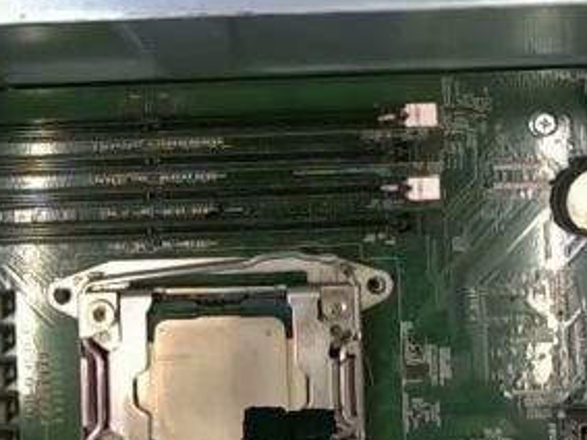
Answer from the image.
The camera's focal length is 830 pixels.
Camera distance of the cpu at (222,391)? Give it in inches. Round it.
It's about 10in away.

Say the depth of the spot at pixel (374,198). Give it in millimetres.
About 248mm from the camera.

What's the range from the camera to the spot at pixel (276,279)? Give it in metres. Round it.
Around 0.25m.

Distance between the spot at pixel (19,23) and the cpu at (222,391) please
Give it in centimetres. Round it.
The distance is about 16cm.

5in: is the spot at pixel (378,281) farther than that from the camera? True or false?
true

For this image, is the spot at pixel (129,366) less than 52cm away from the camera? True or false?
true

